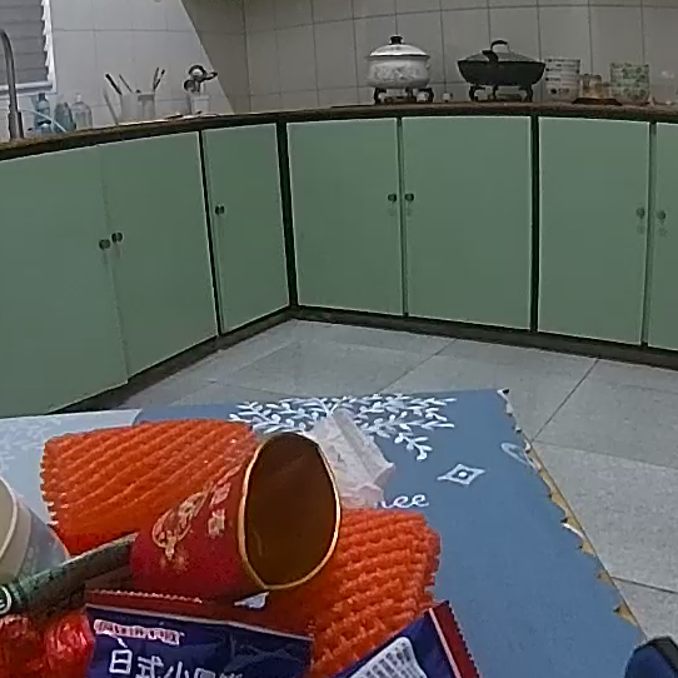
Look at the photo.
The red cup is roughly 0.052 m across.
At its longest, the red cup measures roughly 0.088 m.
